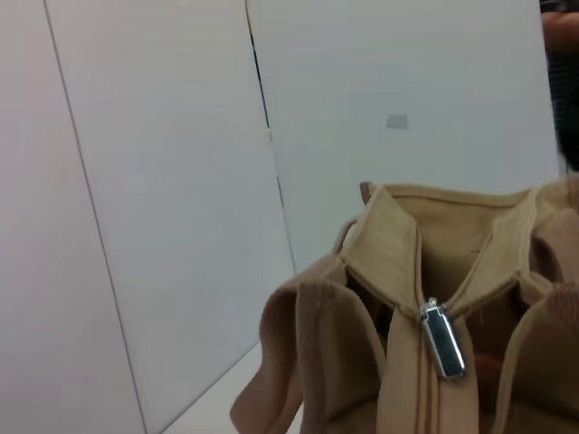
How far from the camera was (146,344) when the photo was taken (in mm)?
592

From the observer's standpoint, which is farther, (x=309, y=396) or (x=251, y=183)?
(x=251, y=183)

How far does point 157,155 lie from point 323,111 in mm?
326

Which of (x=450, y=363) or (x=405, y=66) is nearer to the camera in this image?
(x=450, y=363)

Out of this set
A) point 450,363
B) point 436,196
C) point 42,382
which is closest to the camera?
point 450,363

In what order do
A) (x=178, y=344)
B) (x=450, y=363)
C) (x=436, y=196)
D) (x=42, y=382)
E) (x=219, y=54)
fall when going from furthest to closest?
(x=219, y=54) → (x=178, y=344) → (x=42, y=382) → (x=436, y=196) → (x=450, y=363)

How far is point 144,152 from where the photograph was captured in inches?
24.28

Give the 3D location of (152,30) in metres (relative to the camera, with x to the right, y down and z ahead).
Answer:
(-0.153, -0.221, 0.647)

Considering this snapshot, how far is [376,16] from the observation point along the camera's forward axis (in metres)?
0.804

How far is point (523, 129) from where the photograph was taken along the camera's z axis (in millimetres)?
776

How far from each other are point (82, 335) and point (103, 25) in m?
0.314

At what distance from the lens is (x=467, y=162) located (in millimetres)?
811

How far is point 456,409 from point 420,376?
0.015 meters

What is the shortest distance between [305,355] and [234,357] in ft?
1.880

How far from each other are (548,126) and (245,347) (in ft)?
1.706

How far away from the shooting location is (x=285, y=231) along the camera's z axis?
0.933 metres

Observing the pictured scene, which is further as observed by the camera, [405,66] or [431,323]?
[405,66]

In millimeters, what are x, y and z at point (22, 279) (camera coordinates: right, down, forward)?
(-216, 50, 459)

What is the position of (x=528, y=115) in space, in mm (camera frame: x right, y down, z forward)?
(339, -144, 769)

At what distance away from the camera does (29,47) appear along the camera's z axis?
48.4 cm

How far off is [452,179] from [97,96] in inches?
20.34

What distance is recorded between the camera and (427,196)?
1.278 feet

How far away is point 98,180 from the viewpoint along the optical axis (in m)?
0.550
